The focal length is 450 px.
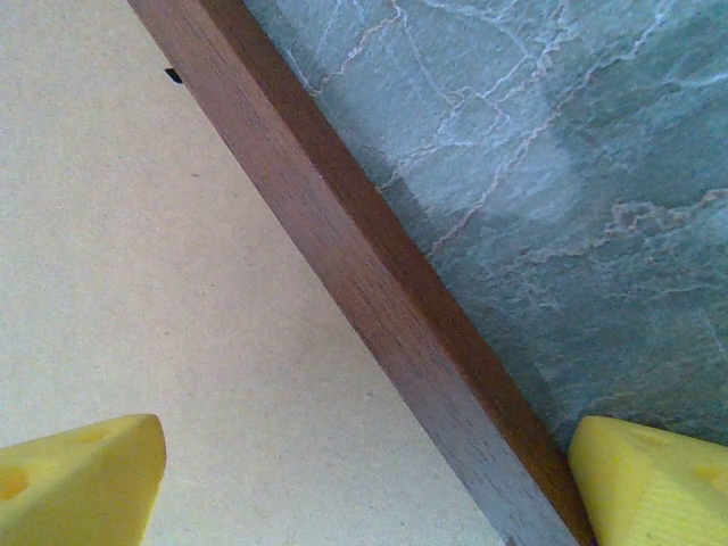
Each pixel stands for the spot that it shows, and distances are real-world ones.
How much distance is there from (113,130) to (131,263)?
0.137 feet

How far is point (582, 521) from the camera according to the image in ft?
0.279

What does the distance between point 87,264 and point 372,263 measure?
12.5 centimetres

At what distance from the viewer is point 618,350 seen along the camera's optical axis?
83 millimetres

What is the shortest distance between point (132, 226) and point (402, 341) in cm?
10.1

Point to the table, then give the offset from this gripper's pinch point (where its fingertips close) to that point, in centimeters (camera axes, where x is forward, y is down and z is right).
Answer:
(546, 171), offset (-1.3, -5.3, 3.2)

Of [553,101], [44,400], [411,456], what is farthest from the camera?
[44,400]

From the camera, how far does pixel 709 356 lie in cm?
7.7

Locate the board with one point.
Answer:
[148,284]

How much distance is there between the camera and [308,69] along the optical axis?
97mm

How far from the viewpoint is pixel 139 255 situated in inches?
5.59

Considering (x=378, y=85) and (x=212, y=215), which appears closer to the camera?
(x=378, y=85)

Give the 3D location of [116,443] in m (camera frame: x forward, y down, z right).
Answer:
(0.077, 0.030, -0.044)

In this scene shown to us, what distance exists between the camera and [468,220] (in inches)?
3.53

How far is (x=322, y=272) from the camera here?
9.0 centimetres

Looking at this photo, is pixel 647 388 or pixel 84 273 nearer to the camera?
pixel 647 388

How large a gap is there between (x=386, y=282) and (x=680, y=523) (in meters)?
0.057

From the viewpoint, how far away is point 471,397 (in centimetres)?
8.1

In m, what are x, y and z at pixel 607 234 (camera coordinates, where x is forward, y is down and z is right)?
(0.079, -0.006, 0.043)
